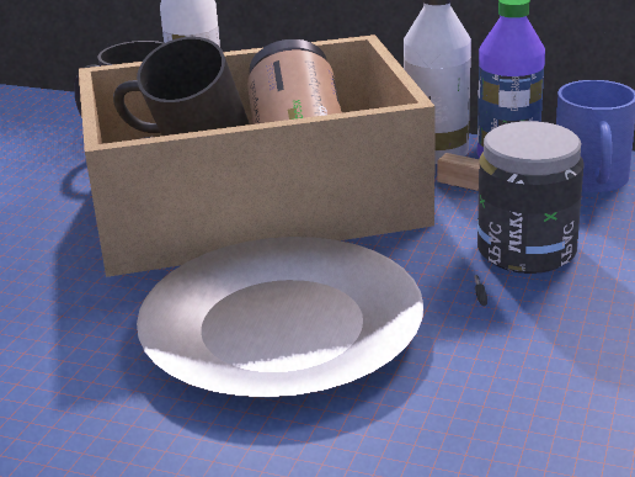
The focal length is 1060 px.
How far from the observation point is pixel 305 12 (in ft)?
5.094

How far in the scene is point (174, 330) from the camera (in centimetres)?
83.8

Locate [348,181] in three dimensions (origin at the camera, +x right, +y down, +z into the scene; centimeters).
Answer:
(2.8, -5.0, 94.3)

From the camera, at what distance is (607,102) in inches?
41.42

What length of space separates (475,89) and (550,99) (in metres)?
0.108

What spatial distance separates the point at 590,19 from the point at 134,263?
77.4 centimetres

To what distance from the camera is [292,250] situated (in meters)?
0.929

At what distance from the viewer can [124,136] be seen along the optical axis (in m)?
1.078

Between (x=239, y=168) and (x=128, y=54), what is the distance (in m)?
0.289

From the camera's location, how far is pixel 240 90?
1.082m

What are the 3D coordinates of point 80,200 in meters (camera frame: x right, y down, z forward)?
(-0.235, -0.038, 1.066)

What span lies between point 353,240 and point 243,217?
10.5 cm

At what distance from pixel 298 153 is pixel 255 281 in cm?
11.6

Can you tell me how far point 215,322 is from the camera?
85.8cm

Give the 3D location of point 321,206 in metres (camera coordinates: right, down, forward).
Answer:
(0.004, -0.029, 0.949)

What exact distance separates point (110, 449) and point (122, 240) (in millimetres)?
234

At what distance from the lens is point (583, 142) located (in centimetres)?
100.5

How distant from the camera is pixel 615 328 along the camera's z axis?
82.7 centimetres
